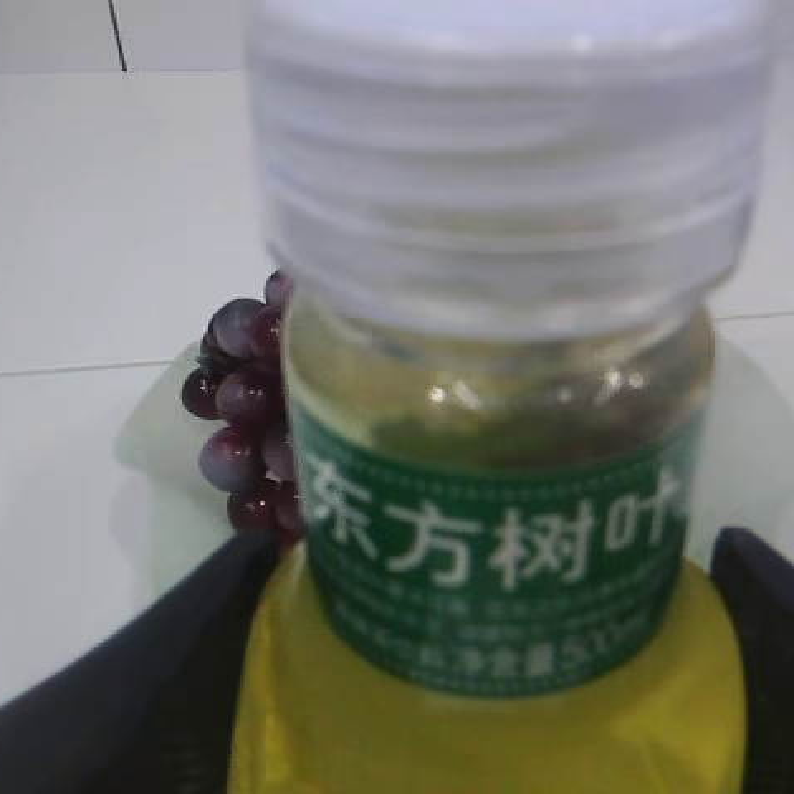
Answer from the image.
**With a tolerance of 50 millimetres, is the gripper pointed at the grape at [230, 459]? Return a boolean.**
False

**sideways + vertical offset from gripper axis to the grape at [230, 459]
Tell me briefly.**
You'd move 74 millimetres to the left and 34 millimetres down.

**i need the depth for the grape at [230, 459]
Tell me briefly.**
About 233 millimetres.

